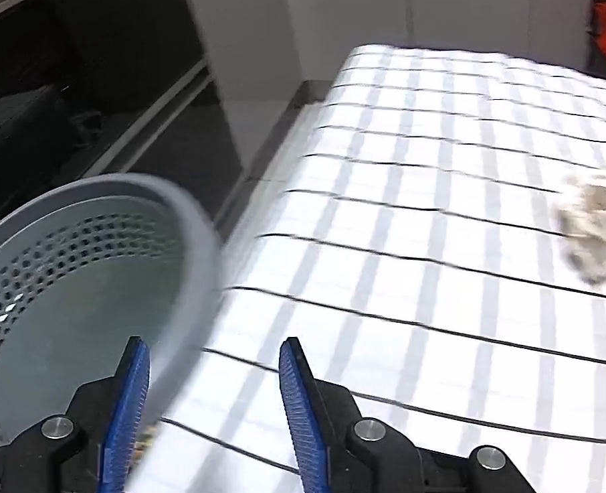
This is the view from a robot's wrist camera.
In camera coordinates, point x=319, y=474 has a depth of 7.0 cm.
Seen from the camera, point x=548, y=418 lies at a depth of 17.0 cm.
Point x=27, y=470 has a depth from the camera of 5.2 cm.
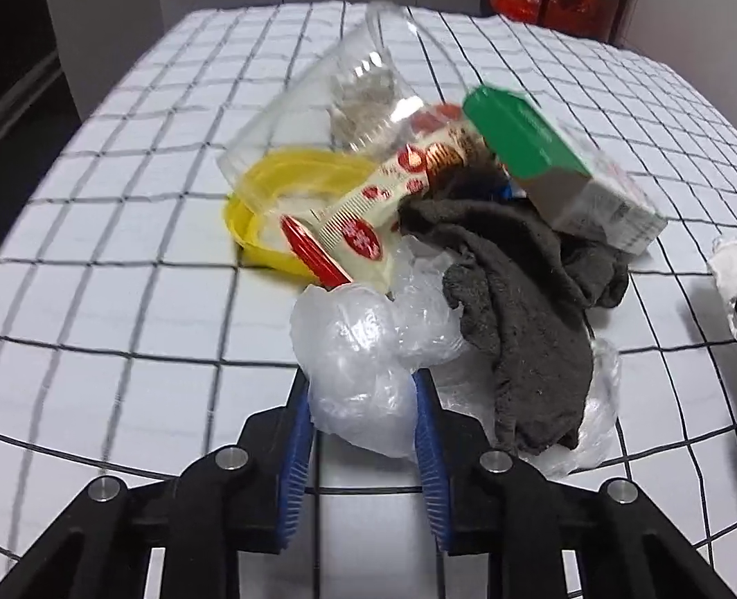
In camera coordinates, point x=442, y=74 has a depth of 30.9 cm.
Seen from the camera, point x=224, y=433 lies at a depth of 13.8 cm.
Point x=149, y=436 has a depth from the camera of 13.3 cm.
